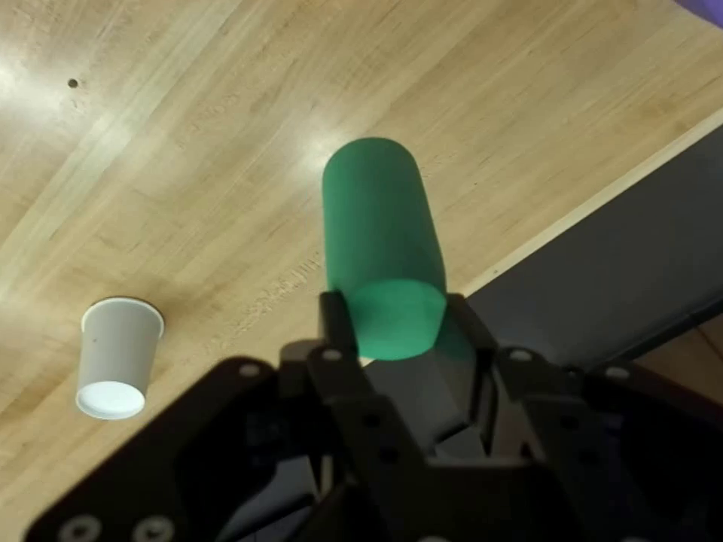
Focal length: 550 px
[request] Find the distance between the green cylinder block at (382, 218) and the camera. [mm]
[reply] 173 mm.
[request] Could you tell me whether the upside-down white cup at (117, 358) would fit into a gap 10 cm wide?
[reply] Yep.
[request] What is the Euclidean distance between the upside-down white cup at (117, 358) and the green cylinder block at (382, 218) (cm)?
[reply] 37.2 cm.
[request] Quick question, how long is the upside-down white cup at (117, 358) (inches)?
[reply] 4.4 in.
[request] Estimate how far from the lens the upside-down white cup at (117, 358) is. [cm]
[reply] 48.4 cm.
